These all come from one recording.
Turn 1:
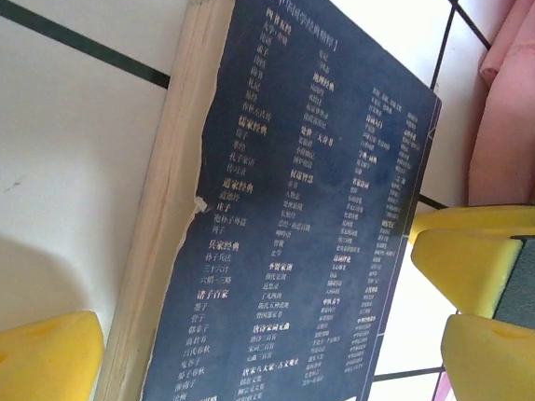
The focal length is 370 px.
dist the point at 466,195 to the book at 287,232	6.2 inches
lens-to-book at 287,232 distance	4.8 inches
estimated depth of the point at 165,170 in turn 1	3.9 inches
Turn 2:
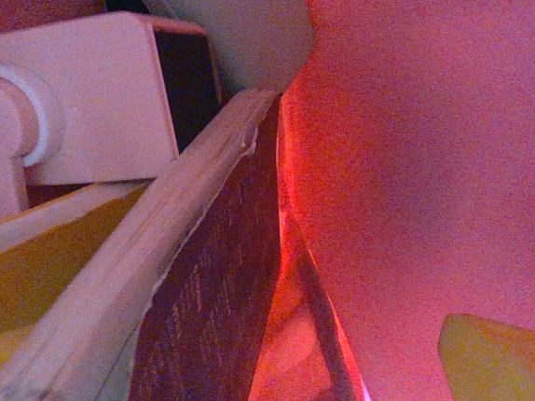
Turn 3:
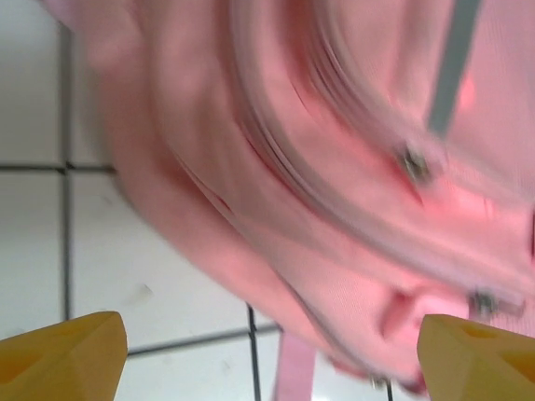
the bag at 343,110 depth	5.4 inches
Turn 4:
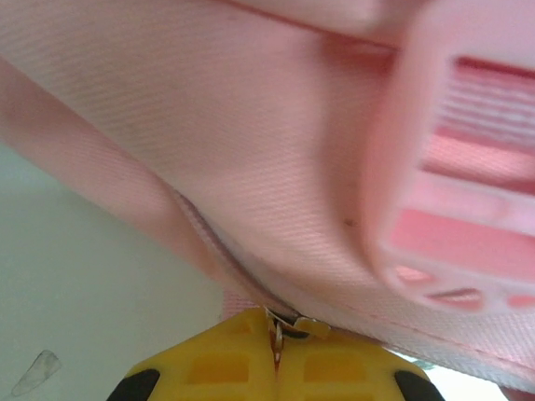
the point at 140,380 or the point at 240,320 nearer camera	the point at 140,380
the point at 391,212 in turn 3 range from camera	6.1 inches
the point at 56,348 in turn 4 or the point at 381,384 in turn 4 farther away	the point at 56,348 in turn 4
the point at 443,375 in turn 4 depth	4.5 inches
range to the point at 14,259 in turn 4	4.2 inches
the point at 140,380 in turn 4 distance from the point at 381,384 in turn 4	1.6 inches
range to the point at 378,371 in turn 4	2.5 inches
